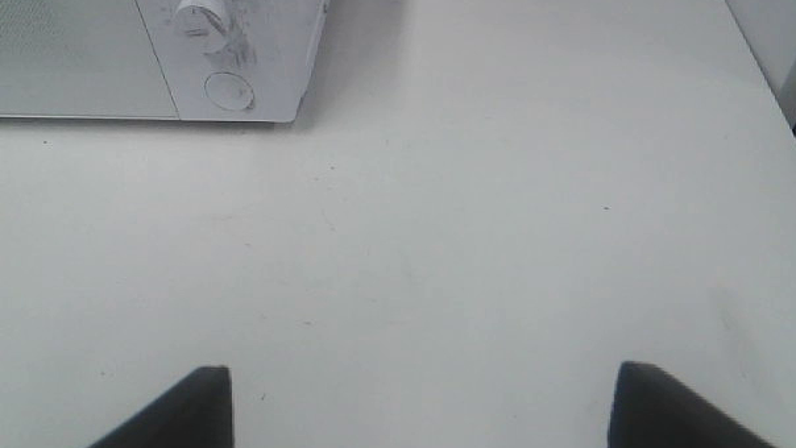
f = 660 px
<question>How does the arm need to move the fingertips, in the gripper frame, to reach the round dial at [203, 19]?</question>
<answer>14 cm to the left, 5 cm up and 36 cm forward.</answer>
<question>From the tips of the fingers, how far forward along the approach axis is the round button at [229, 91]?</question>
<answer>The round button at [229, 91] is 41 cm ahead.</answer>
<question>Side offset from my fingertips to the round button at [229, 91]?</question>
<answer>From here, 14 cm to the left.</answer>
